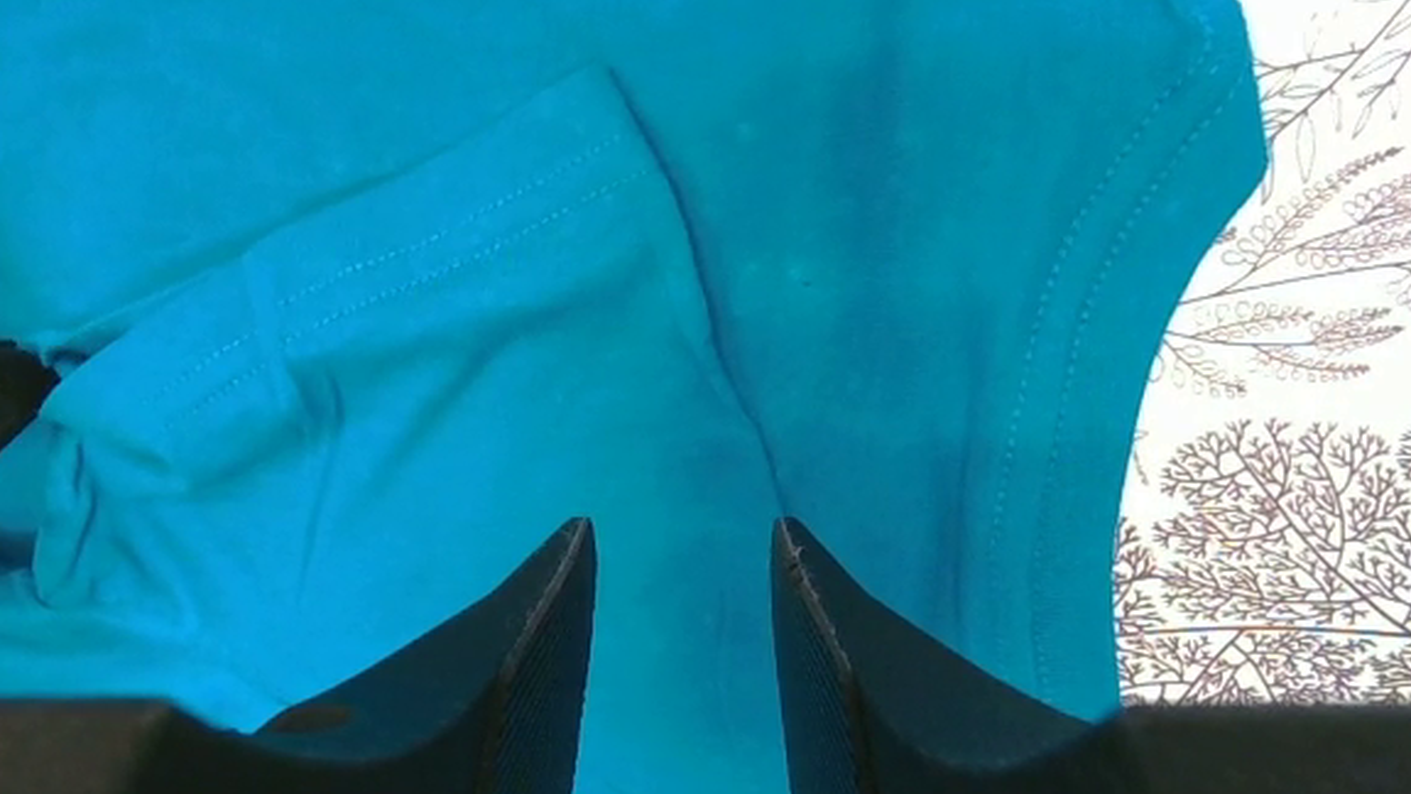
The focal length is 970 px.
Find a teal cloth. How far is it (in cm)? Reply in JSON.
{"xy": [451, 185], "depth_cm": 18.1}
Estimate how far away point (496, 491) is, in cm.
20.7
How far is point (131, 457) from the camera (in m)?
0.215
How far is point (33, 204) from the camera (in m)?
0.219
